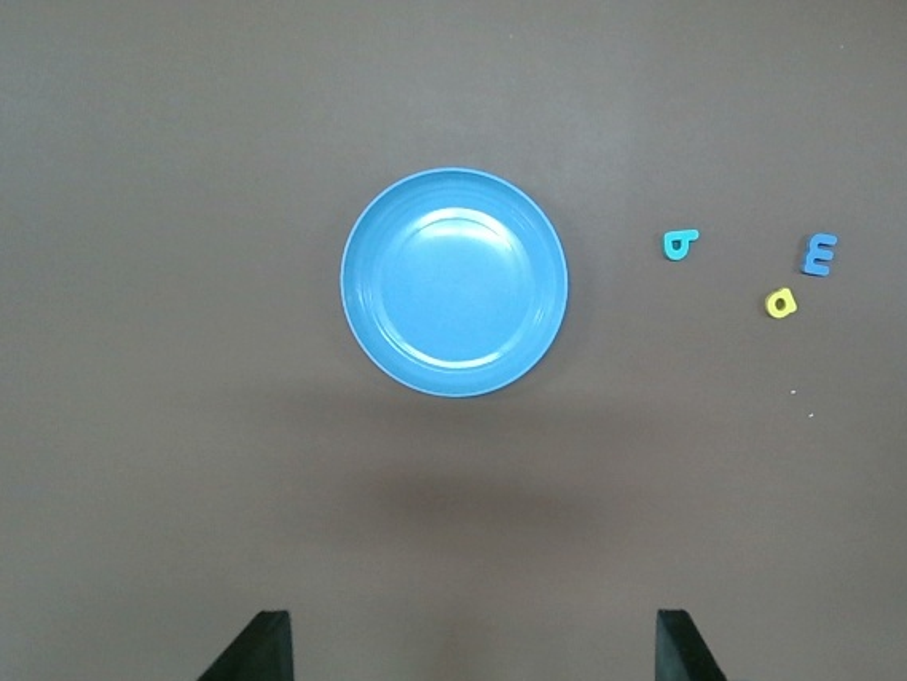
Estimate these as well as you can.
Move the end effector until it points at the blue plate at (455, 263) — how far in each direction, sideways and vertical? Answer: 0.044 m to the left, then 0.140 m up
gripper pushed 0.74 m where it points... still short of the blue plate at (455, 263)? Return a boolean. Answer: false
